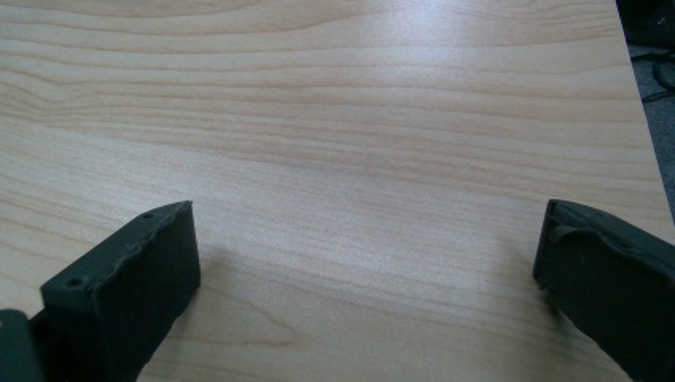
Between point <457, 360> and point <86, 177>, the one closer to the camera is point <457, 360>.
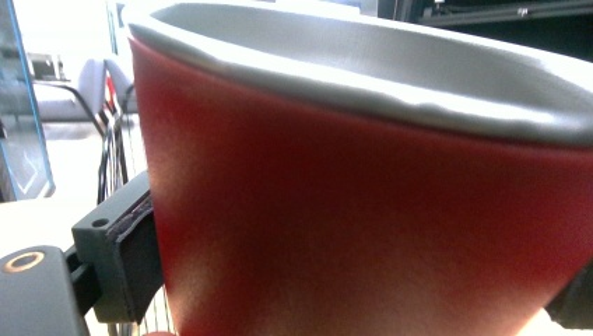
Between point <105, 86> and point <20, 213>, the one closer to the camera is point <20, 213>.
